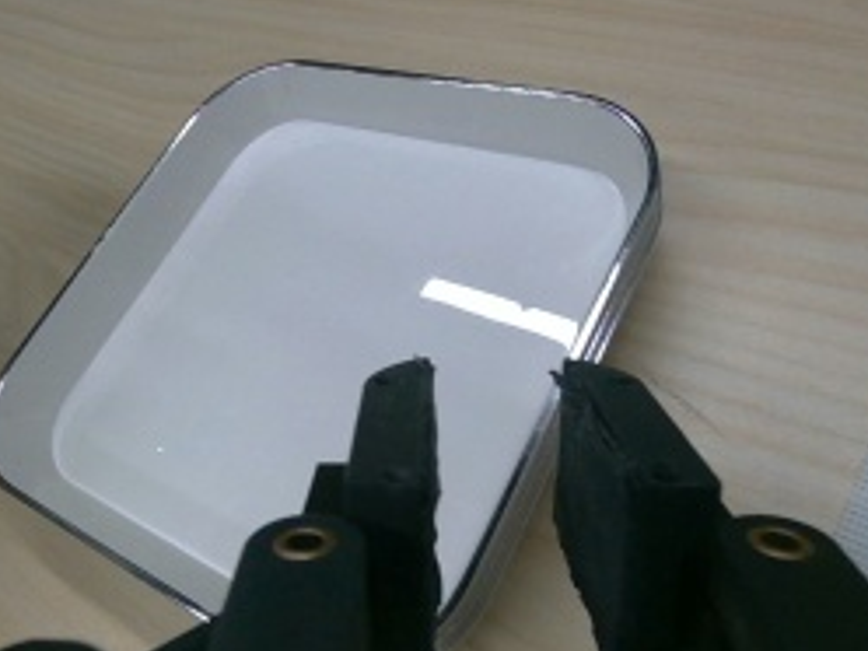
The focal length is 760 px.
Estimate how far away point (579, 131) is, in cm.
20.1
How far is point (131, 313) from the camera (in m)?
0.238
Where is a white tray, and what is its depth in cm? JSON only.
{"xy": [383, 218], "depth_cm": 23.1}
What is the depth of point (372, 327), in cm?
21.4
